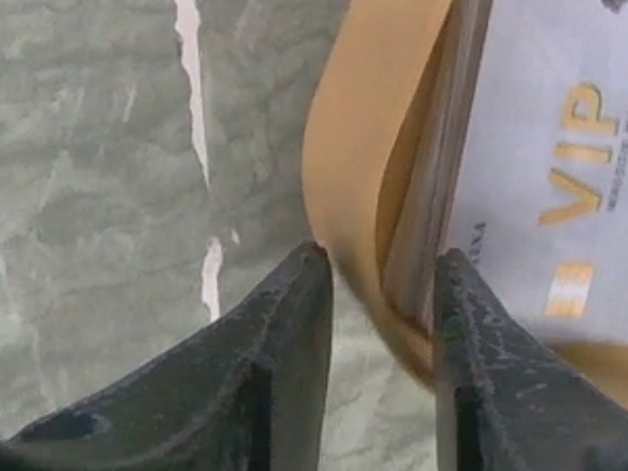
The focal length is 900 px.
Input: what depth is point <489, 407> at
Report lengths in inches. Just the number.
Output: 3.2
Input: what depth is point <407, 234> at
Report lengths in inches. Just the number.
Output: 6.2
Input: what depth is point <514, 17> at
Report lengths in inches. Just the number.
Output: 5.7
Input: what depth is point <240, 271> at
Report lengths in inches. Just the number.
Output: 6.9
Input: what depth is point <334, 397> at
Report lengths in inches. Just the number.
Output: 7.6
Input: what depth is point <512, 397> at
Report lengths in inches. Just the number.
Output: 3.3
